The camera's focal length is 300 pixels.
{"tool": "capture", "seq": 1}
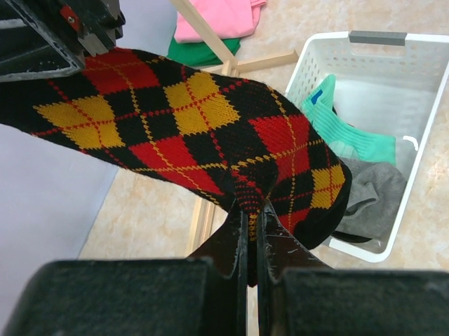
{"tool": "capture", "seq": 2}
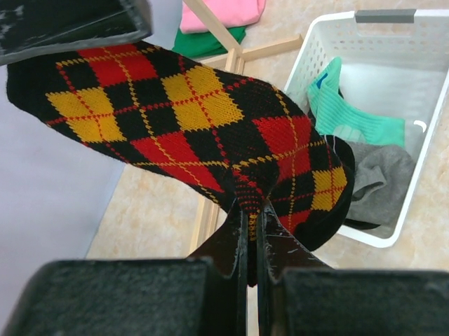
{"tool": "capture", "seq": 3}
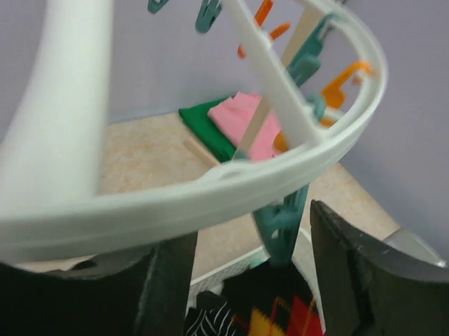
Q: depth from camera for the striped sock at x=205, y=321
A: 44.2 cm
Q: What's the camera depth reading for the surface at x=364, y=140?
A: 86.7 cm
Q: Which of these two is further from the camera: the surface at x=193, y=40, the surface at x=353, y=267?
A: the surface at x=193, y=40
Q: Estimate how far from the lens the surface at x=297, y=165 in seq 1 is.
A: 15.0 cm
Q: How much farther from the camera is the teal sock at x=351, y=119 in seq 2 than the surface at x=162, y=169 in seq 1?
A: 24.2 cm
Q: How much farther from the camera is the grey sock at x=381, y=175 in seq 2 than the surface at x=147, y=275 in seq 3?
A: 23.6 cm
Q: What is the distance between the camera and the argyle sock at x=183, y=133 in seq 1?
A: 14.7 cm
